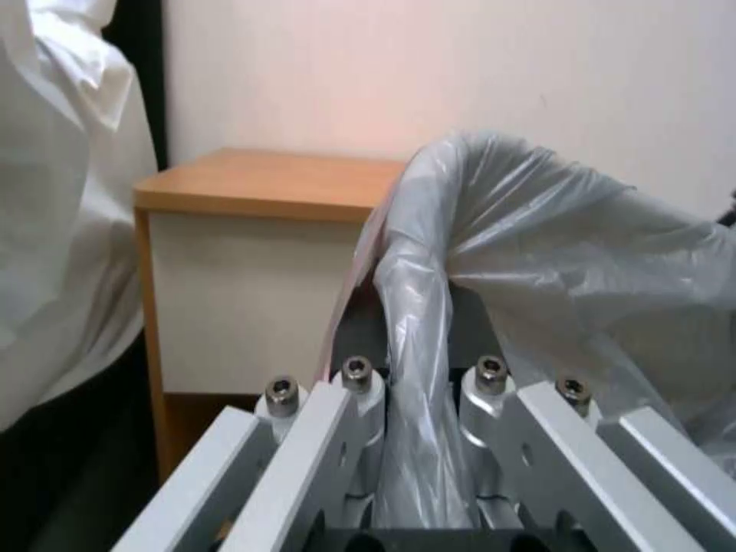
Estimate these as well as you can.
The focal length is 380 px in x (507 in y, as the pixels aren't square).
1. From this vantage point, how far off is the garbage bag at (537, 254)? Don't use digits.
fifteen centimetres
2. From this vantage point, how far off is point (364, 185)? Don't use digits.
forty-two centimetres
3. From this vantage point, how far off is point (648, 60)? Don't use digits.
sixty-seven centimetres
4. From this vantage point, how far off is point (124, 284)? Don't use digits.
forty-four centimetres
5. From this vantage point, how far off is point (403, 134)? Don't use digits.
sixty-seven centimetres
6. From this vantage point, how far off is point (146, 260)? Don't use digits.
thirty-five centimetres
